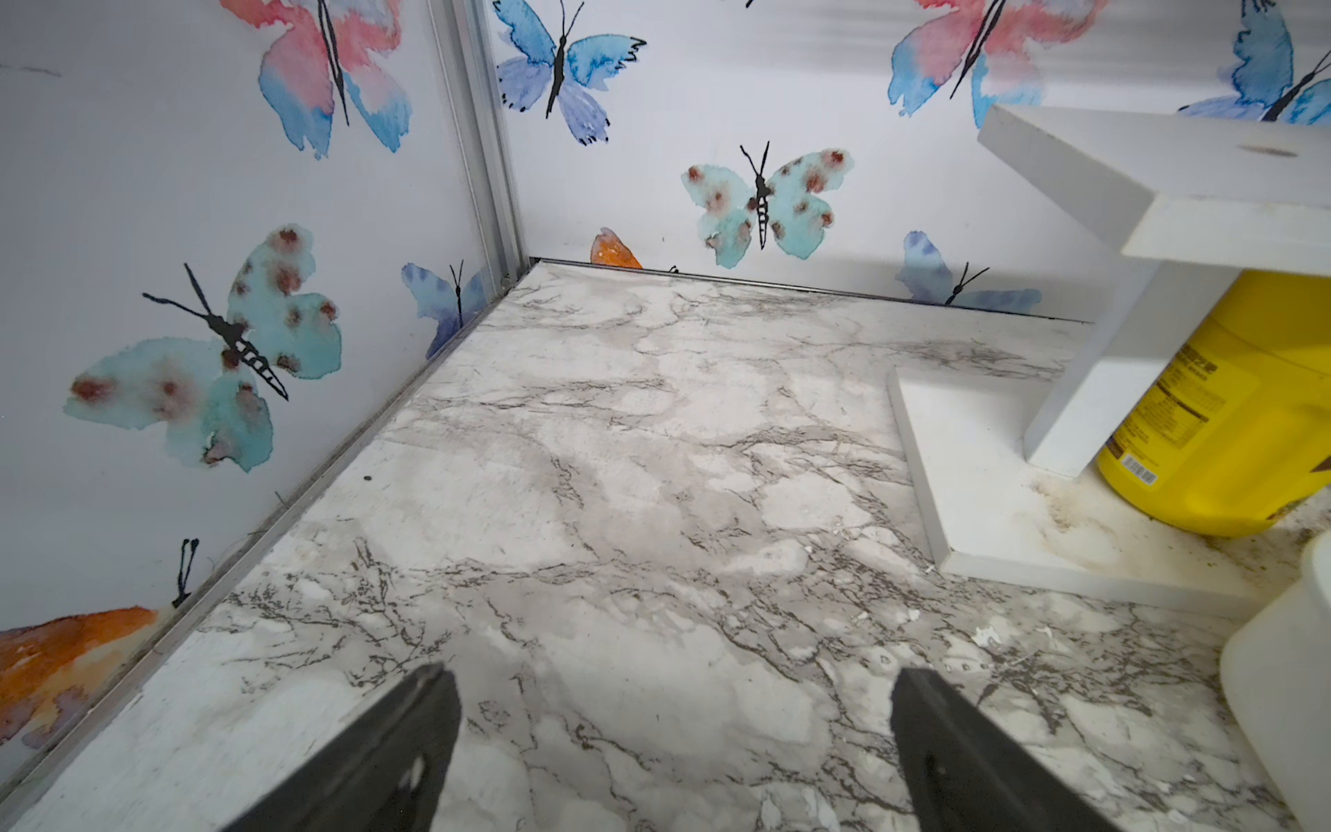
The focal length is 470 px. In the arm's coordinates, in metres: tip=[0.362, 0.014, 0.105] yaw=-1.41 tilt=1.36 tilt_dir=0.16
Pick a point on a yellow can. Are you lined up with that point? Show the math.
Yellow can: at (1217, 455)
Where the gripper would land if lowered vertically: (663, 827)
Offset right in the picture ~ 0.238 m
Offset up in the picture ~ 0.107 m
Picture right, in the arm's axes = (cos(yaw), sin(yaw)) = (cos(-1.41), sin(-1.41)) = (0.160, -0.987)
Picture up, in the arm's axes = (-sin(yaw), cos(yaw)) = (0.987, 0.160)
Move = offset right * picture right + offset up * picture up = 0.238 * (0.160, -0.987) + 0.107 * (0.987, 0.160) = (0.144, -0.218) m
New position = tip + move = (0.362, 0.014) + (0.144, -0.218) = (0.506, -0.204) m
Distance to move = sqrt(0.144**2 + (-0.218)**2) = 0.261 m
Lined up (within 0.02 m)? 0.261 >= 0.02, so no
